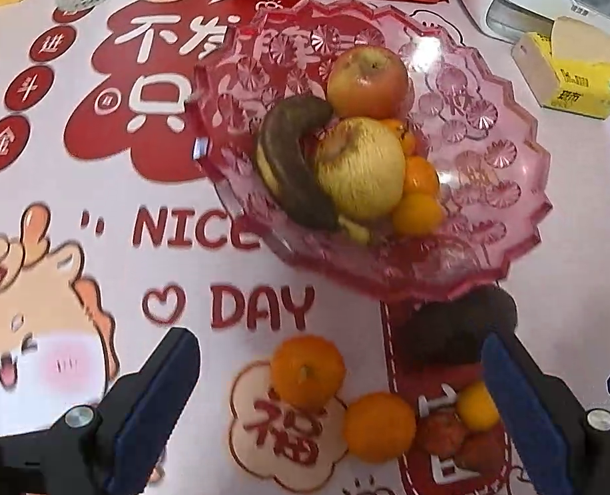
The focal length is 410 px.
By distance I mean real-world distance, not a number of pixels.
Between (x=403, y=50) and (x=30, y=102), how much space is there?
35.5 centimetres

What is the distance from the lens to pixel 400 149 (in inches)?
10.29

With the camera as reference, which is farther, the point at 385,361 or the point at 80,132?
the point at 80,132

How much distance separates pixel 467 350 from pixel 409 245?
0.081 meters

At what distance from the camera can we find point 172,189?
0.294m

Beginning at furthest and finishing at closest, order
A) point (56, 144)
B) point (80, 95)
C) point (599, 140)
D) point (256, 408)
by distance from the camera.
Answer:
point (599, 140), point (80, 95), point (56, 144), point (256, 408)

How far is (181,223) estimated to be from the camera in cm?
28.5

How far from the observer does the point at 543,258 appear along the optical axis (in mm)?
326

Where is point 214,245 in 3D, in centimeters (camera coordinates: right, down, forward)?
(-6.4, -0.1, 28.2)

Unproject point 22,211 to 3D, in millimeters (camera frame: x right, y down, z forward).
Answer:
(-221, -24, 264)

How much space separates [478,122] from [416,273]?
178mm

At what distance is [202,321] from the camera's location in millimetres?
260

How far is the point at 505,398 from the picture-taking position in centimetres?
9.1

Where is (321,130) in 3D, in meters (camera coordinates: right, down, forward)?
(0.012, -0.087, 0.299)

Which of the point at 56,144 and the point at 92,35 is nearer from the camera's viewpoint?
the point at 56,144

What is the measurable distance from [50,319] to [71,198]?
9.4cm

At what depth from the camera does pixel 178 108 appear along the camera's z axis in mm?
326

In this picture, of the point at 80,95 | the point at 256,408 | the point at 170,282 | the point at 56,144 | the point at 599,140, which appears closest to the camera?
the point at 256,408

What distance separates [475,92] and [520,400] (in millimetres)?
317

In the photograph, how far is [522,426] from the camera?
0.080 metres

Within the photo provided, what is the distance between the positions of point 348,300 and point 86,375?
0.613 feet

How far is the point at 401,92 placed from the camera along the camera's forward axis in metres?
0.307

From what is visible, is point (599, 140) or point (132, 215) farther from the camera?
point (599, 140)
